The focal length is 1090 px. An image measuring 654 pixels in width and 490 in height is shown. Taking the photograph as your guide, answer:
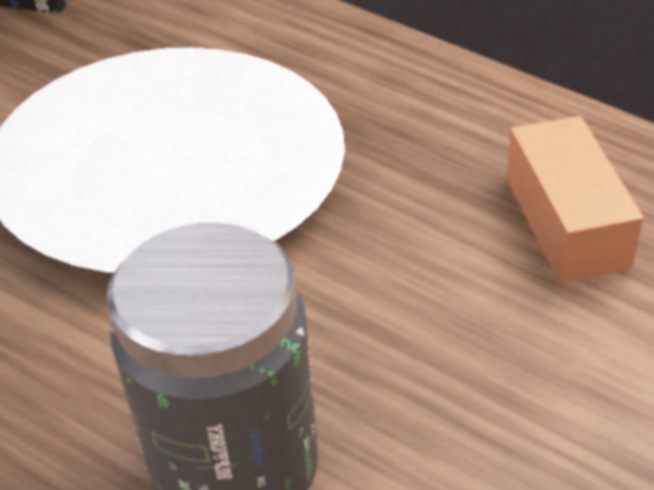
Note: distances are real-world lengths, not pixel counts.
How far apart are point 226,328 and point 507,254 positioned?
20.0 centimetres

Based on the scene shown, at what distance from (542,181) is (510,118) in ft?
0.30

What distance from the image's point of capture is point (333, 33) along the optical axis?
2.064 feet

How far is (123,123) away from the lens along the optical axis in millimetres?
570

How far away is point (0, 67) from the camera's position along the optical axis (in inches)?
24.20

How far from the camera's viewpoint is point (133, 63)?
58.7 cm

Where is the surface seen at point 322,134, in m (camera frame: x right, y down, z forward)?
(-0.002, -0.054, 0.541)

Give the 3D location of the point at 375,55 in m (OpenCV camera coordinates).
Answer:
(0.027, -0.105, 0.613)

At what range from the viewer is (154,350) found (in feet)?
1.09

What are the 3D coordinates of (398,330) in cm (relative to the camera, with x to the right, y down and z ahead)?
(3.0, 3.7, 46.8)

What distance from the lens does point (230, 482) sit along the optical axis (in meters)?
0.37

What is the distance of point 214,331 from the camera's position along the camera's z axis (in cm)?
33.3

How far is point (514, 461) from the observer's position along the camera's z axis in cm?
41.7

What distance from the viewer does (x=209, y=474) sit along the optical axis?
0.37 meters
